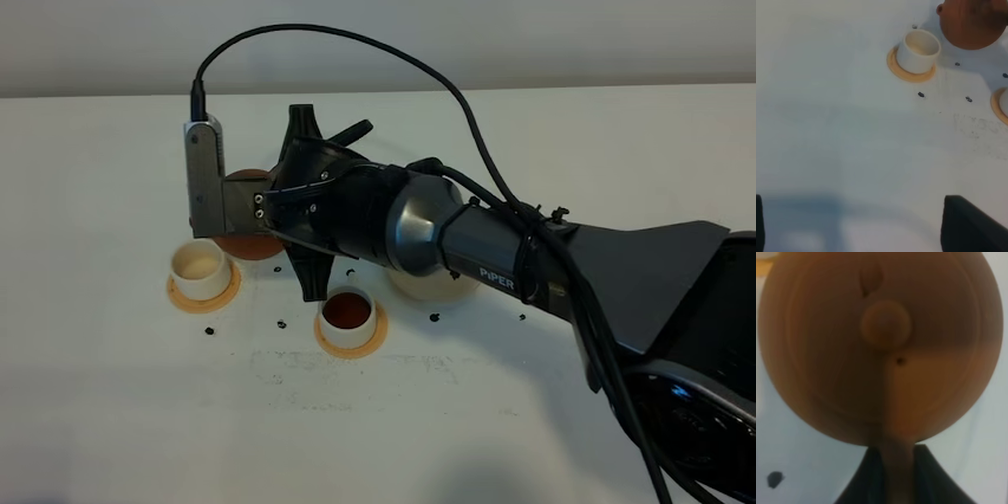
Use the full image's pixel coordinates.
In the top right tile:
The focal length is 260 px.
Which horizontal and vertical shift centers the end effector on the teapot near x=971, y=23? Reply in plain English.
The lateral and vertical move bringing the gripper in line with the teapot near x=971, y=23 is 16.2 cm to the right and 6.8 cm up.
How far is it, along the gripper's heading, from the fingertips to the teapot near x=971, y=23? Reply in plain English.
Looking down the gripper's axis, the fingertips are behind the teapot near x=971, y=23 by 26.0 cm.
